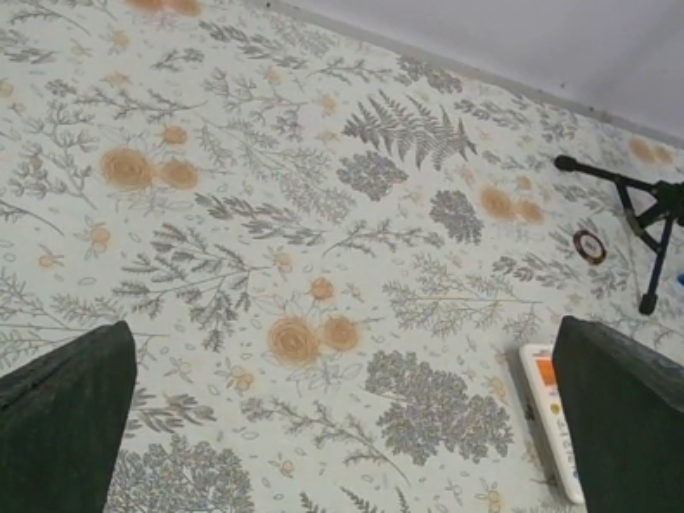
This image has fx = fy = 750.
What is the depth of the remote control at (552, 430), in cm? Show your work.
True size ~ 12.1 cm
Endpoints: (534, 343), (565, 494)
Apparent size = sqrt((565 - 534)**2 + (494 - 343)**2) = 154 px
Depth = focal length * true size / apparent size = 750 * 12.1 / 154 = 58.9 cm
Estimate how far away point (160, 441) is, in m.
0.463
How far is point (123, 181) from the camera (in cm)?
55.6
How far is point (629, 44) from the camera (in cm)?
86.4
